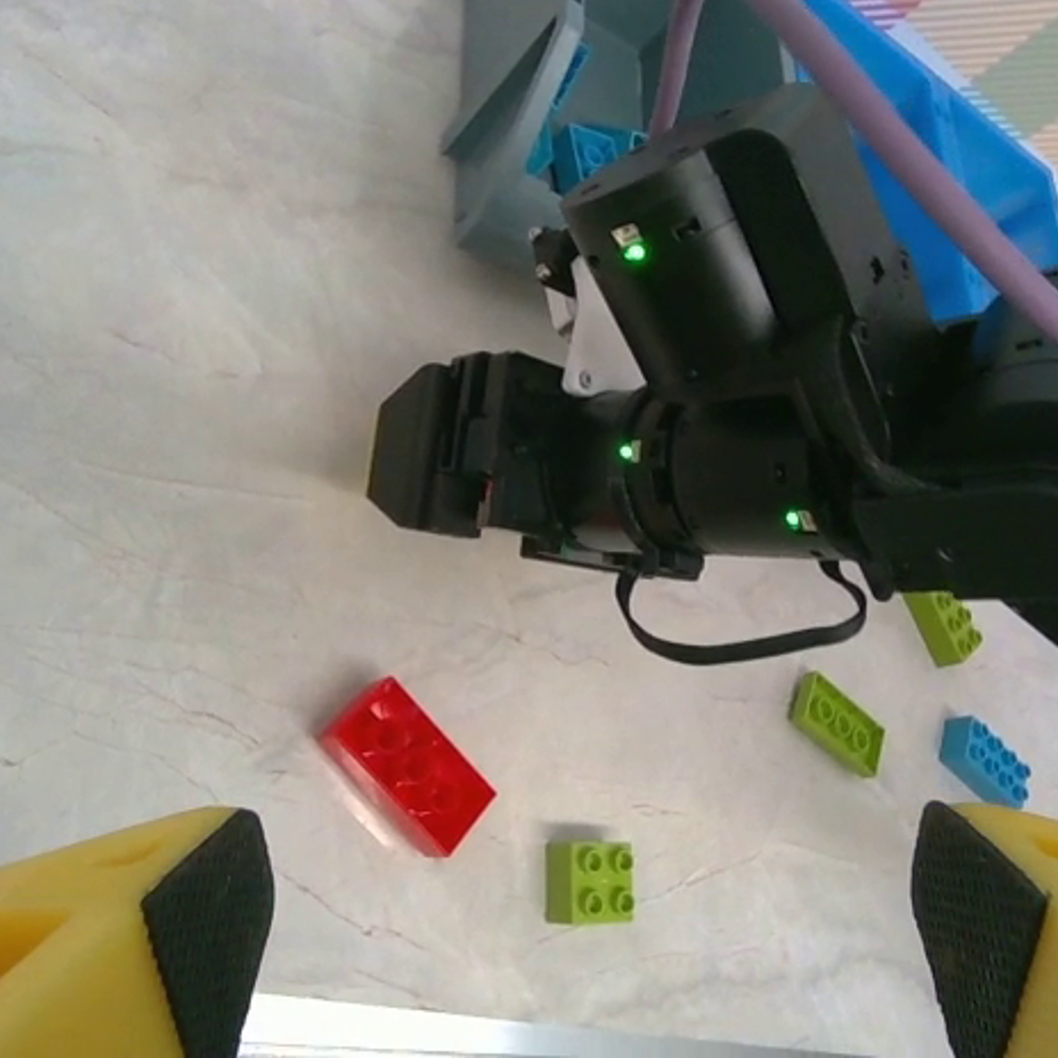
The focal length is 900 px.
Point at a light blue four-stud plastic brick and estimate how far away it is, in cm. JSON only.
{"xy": [979, 760], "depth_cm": 55.4}
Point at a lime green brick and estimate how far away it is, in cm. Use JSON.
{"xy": [945, 623], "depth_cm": 58.0}
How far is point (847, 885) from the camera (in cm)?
47.9
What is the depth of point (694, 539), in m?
0.27
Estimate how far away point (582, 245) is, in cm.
22.2
